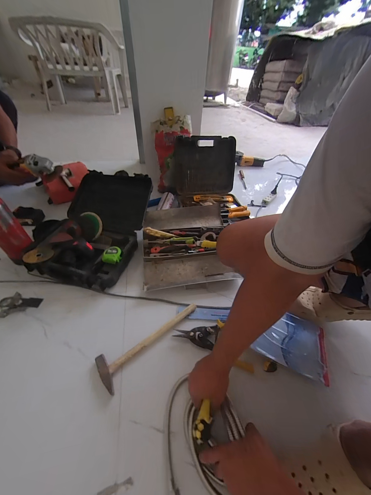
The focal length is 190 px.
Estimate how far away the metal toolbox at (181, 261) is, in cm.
78.8
